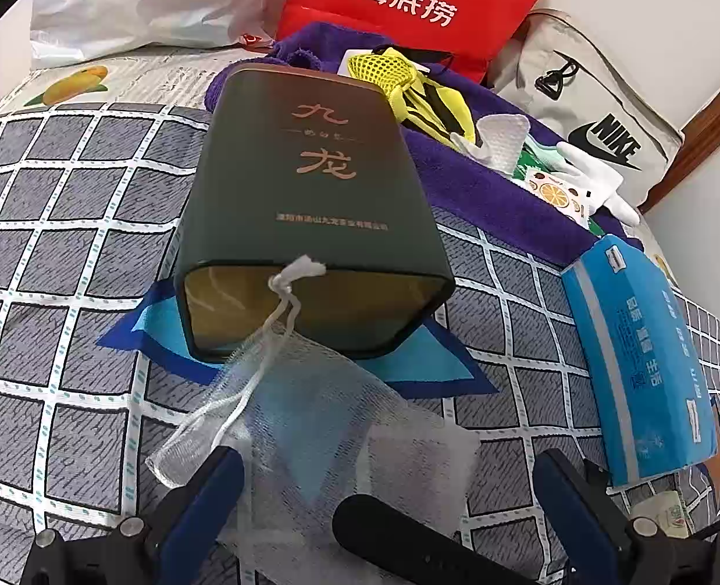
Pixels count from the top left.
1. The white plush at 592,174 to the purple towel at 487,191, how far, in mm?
approx 167 mm
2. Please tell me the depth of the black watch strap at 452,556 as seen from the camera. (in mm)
Maybe 92 mm.
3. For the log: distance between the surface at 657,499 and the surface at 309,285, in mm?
Somewhere around 185 mm.
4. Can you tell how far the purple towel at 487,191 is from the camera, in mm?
Its depth is about 201 mm.
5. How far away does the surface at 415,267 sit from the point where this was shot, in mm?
96 mm or so.
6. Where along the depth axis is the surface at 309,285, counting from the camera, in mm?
I'd estimate 92 mm.
